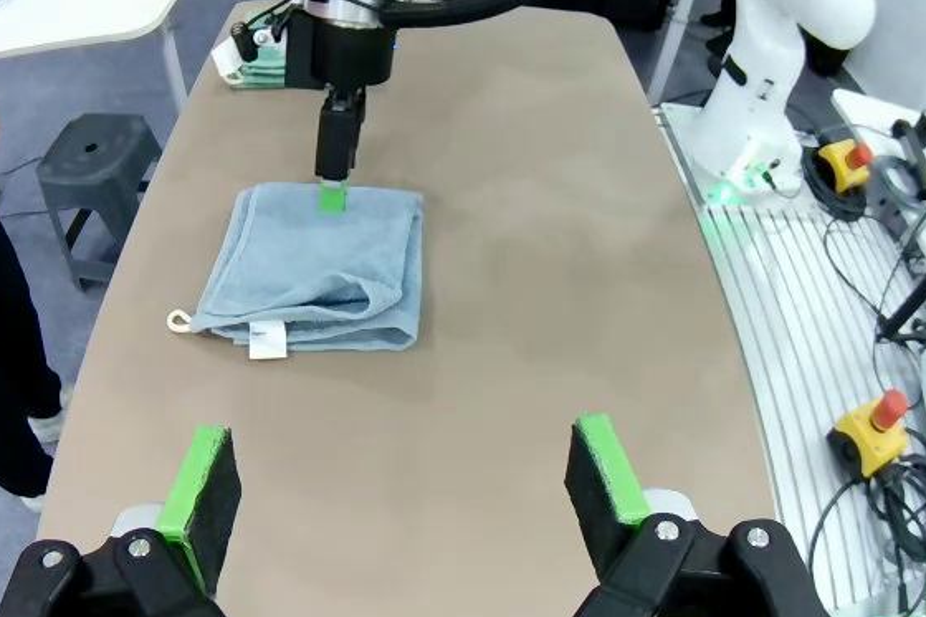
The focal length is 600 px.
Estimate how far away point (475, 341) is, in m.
0.505
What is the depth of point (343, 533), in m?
0.402
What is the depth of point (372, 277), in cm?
54.2
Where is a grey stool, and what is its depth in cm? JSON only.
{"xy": [108, 162], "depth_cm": 129.6}
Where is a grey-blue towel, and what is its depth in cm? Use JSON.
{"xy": [318, 270], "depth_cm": 54.6}
